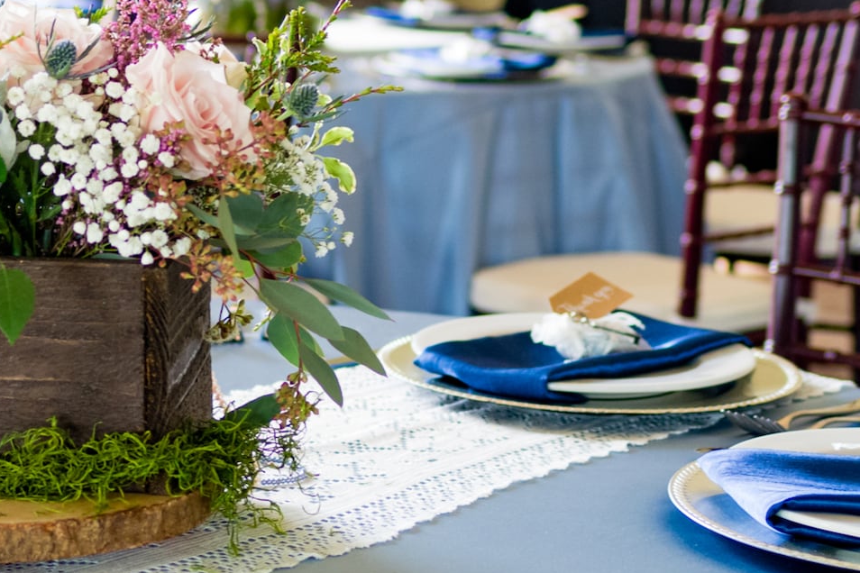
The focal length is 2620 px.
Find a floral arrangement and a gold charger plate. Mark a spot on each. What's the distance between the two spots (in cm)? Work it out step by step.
Floral arrangement: pixel (96, 151), depth ≈ 150.0 cm
Gold charger plate: pixel (673, 403), depth ≈ 190.0 cm
Difference across the image ≈ 42.8 cm
Depth difference = 190.0 - 150.0 = 40.0 cm
Straight-line distance = sqrt(difference across the image^2 + depth difference^2) = sqrt(42.8^2 + 40.0^2) = 58.6 cm
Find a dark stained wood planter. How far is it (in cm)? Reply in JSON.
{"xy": [27, 382], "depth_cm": 156.8}
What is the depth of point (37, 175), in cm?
155.8
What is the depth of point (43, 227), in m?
1.574
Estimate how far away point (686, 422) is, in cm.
189.6
